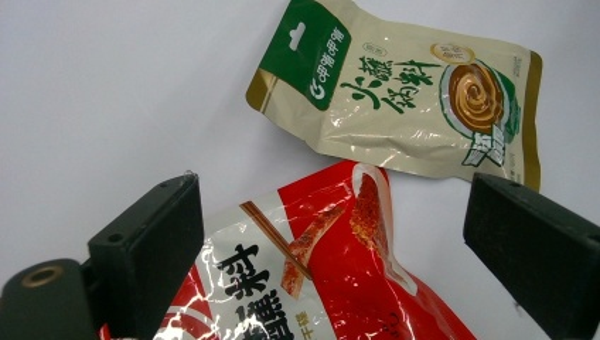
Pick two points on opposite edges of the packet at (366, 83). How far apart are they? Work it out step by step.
True span ≈ 17.6 cm
Endpoints: (262, 60), (534, 121)
Apparent span = √((534 − 262)² + (121 − 60)²) = 279 px
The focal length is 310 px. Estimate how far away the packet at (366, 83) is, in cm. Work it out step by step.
Distance from the camera = focal length × true span / apparent span = 310 × 17.6 / 279 = 19.6 cm
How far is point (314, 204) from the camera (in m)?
0.168
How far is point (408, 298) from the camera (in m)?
0.142
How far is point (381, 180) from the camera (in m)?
0.175
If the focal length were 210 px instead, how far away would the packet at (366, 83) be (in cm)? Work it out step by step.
Distance from the camera = focal length × true span / apparent span = 210 × 17.6 / 279 = 13.2 cm
